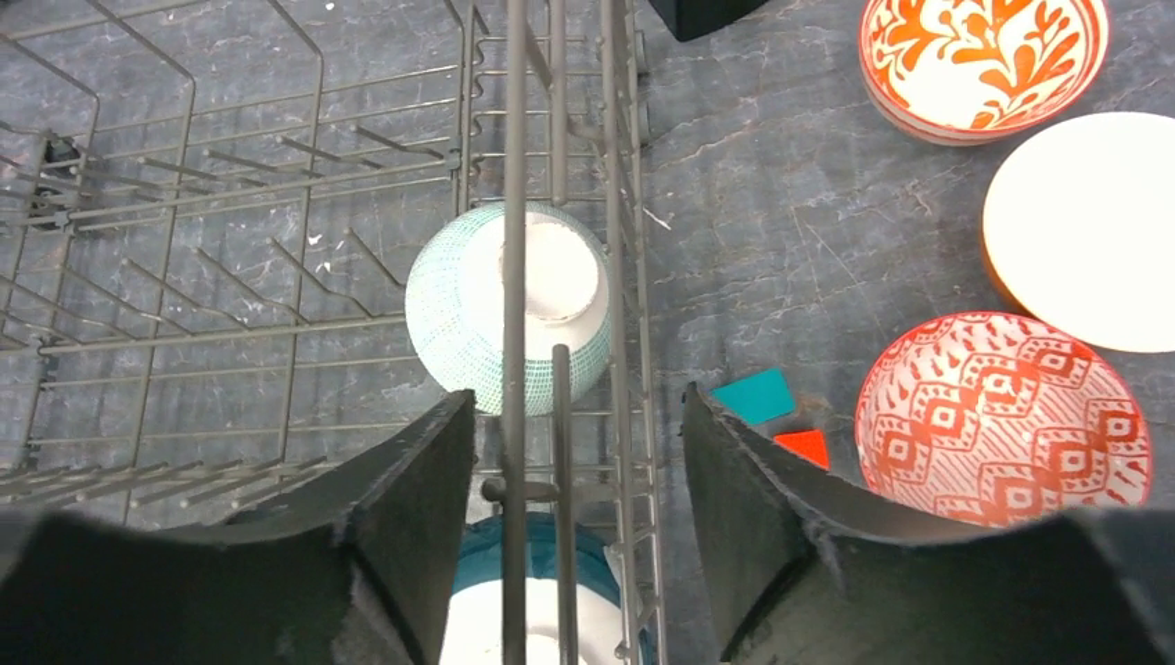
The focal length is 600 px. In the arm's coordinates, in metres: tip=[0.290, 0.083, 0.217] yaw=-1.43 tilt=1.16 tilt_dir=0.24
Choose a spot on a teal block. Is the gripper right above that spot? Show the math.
Teal block: at (761, 401)
Going straight down, the gripper lands at: (662, 454)
Gap right in the image ≈ 0.056 m
Gap up in the image ≈ 0.025 m
Image right, in the arm's axes = (cos(yaw), sin(yaw)) = (cos(-1.43), sin(-1.43)) = (0.140, -0.990)
Image up, in the arm's axes = (-sin(yaw), cos(yaw)) = (0.990, 0.140)
Move = gap right × image right + gap up × image up = 0.056 × (0.140, -0.990) + 0.025 × (0.990, 0.140) = (0.033, -0.052) m
New position = tip + move = (0.290, 0.083) + (0.033, -0.052) = (0.323, 0.031) m
Distance to move = √(0.033² + (-0.052)²) = 0.062 m
Lined up (within 0.02 m)? 0.062 ≥ 0.02, so no
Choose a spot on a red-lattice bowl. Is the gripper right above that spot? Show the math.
Red-lattice bowl: at (1001, 426)
Going straight down, the gripper lands at: (662, 454)
Gap right in the image ≈ 0.175 m
Gap up in the image ≈ 0.011 m
Image right, in the arm's axes = (cos(yaw), sin(yaw)) = (cos(-1.43), sin(-1.43)) = (0.140, -0.990)
Image up, in the arm's axes = (-sin(yaw), cos(yaw)) = (0.990, 0.140)
Move = gap right × image right + gap up × image up = 0.175 × (0.140, -0.990) + 0.011 × (0.990, 0.140) = (0.035, -0.172) m
New position = tip + move = (0.290, 0.083) + (0.035, -0.172) = (0.325, -0.089) m
Distance to move = √(0.035² + (-0.172)²) = 0.176 m
Lined up (within 0.02 m)? 0.176 ≥ 0.02, so no
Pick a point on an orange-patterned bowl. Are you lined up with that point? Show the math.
Orange-patterned bowl: at (977, 65)
Going straight down, the gripper lands at: (662, 454)
Gap right in the image ≈ 0.192 m
Gap up in the image ≈ 0.216 m
Image right, in the arm's axes = (cos(yaw), sin(yaw)) = (cos(-1.43), sin(-1.43)) = (0.140, -0.990)
Image up, in the arm's axes = (-sin(yaw), cos(yaw)) = (0.990, 0.140)
Move = gap right × image right + gap up × image up = 0.192 × (0.140, -0.990) + 0.216 × (0.990, 0.140) = (0.241, -0.160) m
New position = tip + move = (0.290, 0.083) + (0.241, -0.160) = (0.531, -0.077) m
Distance to move = √(0.241² + (-0.160)²) = 0.289 m
Lined up (within 0.02 m)? 0.289 ≥ 0.02, so no
